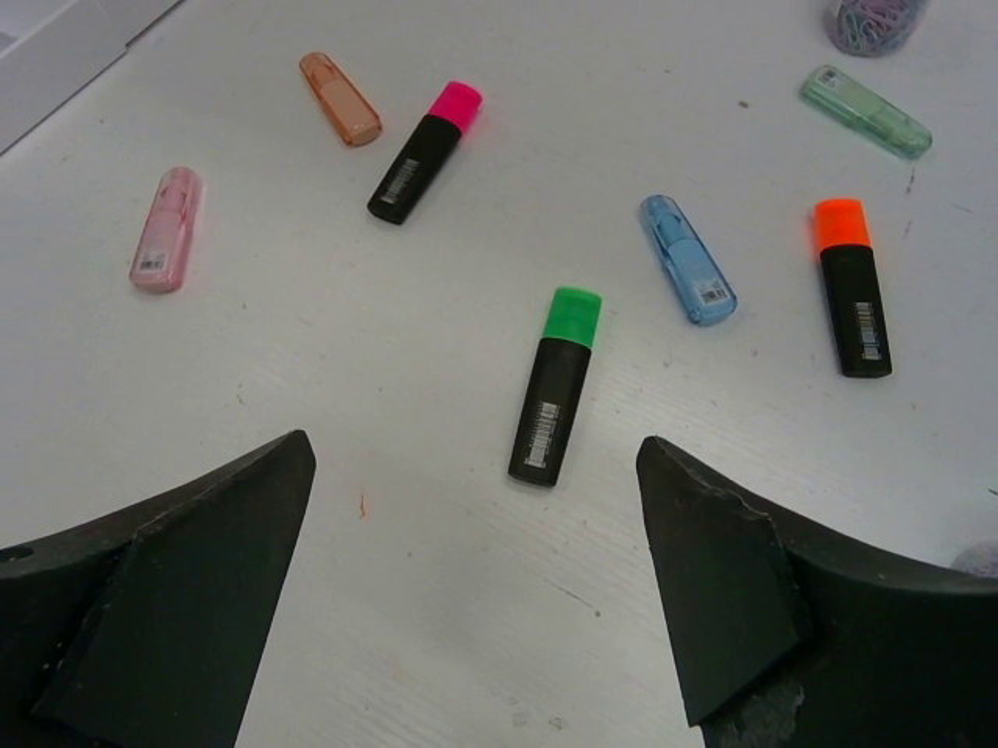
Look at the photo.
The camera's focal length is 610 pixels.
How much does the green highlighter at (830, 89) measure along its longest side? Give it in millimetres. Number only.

83

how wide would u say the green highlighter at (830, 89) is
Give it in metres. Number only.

0.024

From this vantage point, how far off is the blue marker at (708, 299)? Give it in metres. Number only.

0.321

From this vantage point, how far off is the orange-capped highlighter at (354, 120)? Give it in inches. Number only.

14.9

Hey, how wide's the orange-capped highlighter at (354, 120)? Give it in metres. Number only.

0.024

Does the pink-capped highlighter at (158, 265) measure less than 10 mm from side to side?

no

